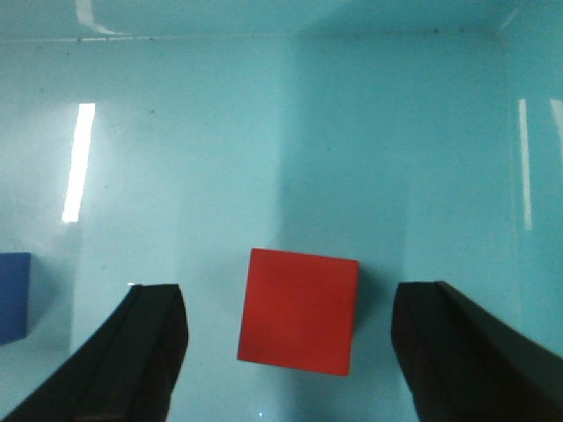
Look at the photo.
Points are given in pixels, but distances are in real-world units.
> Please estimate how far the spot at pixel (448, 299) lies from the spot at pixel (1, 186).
~18.5 centimeters.
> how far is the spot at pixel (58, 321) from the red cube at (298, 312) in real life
~10.6 centimeters.
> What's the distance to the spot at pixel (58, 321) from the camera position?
~17.9 centimeters.
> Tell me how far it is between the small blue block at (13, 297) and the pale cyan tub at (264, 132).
~12.0 centimeters.
